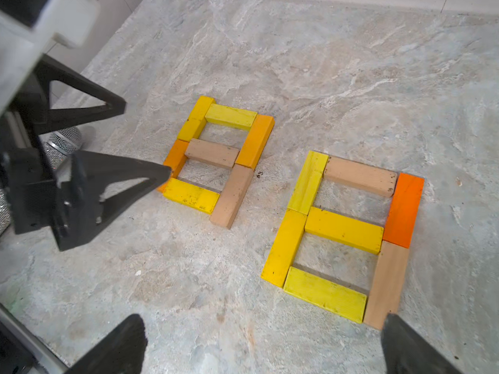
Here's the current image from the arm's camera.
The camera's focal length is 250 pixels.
Question: What forward advance puts the fingertips level with the yellow bar at (311, 288) in centimeters?
Answer: 15.4 cm

Question: Am I to the right of the orange block at (409, 184), meaning I should slide left? Reply YES or NO.
Answer: NO

Question: What's the sideways correction so the jaws line up with the yellow bar at (311, 288) in centimeters?
Answer: 6.0 cm to the right

